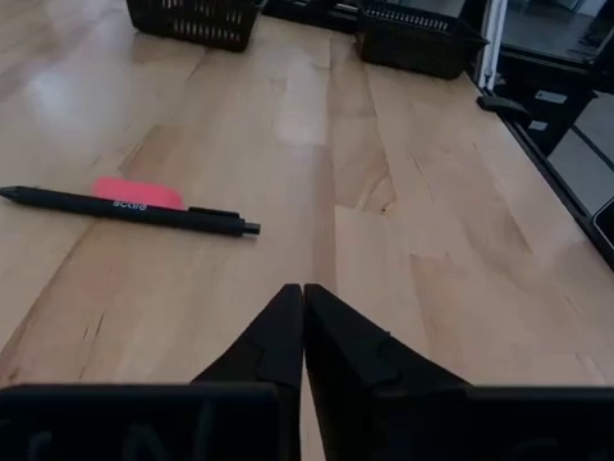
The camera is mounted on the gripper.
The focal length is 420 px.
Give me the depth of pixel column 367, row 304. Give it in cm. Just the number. 22.5
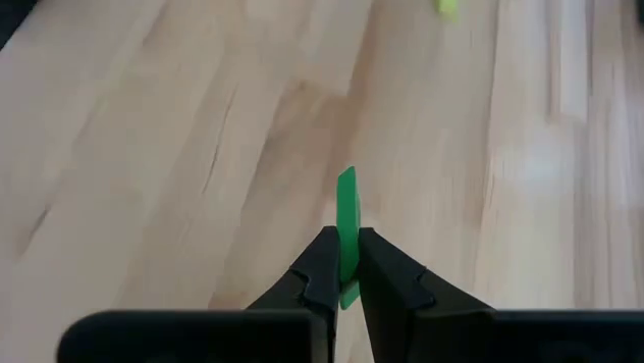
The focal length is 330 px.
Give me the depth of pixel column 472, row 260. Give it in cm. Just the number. 25.8
